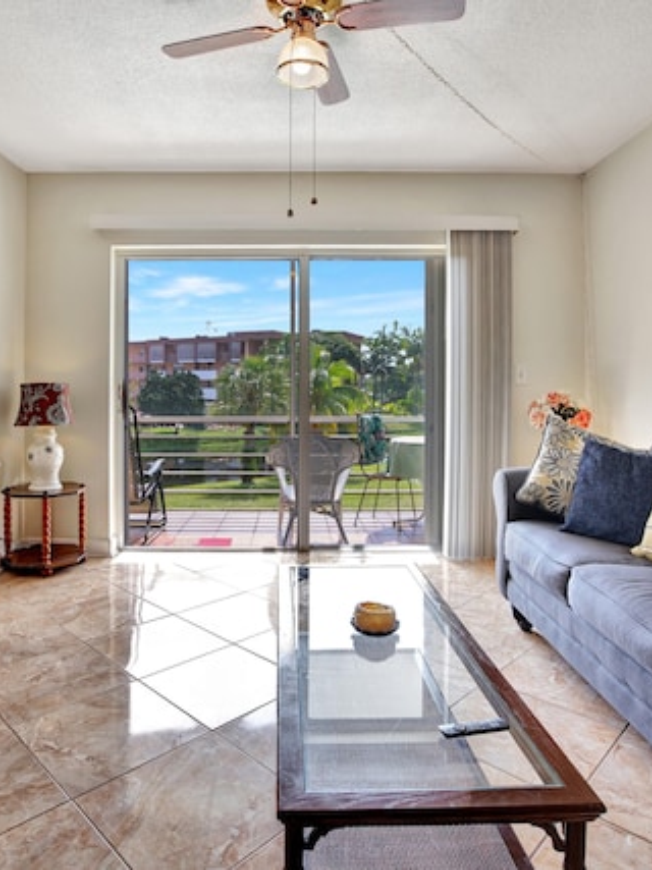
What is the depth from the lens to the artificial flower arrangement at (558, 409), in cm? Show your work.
Edges: (528, 412), (592, 413)
Real span across the view ≈ 37.9 cm
Span in the image = √((592 - 528)² + (413 - 412)²) = 64 px
Focal length ≈ 640 px
Distance from the camera = focal length · real span / span in the image = 640 · 37.9 / 64 = 379.0 cm
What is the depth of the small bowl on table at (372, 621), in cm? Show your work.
Edges: (351, 620), (398, 620)
Real span across the view ≈ 14.5 cm
Span in the image = 398 - 351 = 47 px
Distance from the camera = focal length · real span / span in the image = 640 · 14.5 / 47 = 197.4 cm
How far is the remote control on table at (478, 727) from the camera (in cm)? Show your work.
Edges: (439, 731), (509, 724)
Real span across the view ≈ 15.4 cm
Span in the image = √((509 - 439)² + (731 - 724)²) = 70 px
Distance from the camera = focal length · real span / span in the image = 640 · 15.4 / 70 = 140.8 cm
